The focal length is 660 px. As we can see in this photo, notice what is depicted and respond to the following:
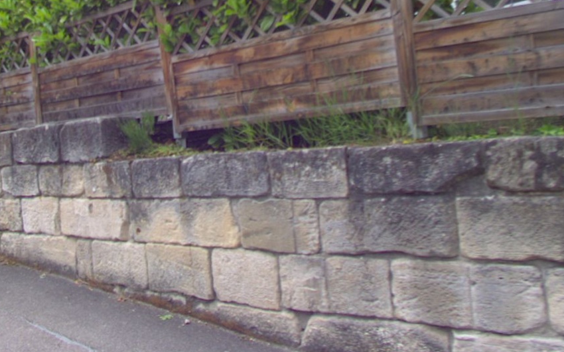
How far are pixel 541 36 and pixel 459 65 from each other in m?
0.40

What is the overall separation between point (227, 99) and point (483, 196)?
190cm

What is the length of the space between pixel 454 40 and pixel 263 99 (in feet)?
4.02

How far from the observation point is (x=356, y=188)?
342 centimetres

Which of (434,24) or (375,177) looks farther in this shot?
(434,24)

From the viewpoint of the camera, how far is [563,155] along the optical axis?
297 centimetres

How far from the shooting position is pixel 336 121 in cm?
464

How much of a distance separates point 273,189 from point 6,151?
2835 mm

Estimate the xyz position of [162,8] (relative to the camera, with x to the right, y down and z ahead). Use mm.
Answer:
(-855, -1174, 4644)

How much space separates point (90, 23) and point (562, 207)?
3763 millimetres

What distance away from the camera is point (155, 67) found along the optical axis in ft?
15.6

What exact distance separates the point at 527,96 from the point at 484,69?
0.24 m

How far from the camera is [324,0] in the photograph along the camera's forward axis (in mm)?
4109

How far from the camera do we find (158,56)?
4.74 m

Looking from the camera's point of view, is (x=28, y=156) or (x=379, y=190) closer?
(x=379, y=190)

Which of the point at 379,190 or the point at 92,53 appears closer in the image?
the point at 379,190

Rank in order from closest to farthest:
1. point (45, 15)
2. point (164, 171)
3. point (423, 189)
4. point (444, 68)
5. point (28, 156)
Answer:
point (423, 189) < point (444, 68) < point (164, 171) < point (28, 156) < point (45, 15)

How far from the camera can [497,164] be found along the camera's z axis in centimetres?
309

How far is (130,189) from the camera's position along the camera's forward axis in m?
4.38

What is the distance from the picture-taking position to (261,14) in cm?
429

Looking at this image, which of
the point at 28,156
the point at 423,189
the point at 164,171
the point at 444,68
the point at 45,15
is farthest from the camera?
the point at 45,15

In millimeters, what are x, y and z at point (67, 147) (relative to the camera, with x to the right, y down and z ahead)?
(-1599, -199, 4760)

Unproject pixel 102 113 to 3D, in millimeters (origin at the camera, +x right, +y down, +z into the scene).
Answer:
(-1445, -481, 5185)
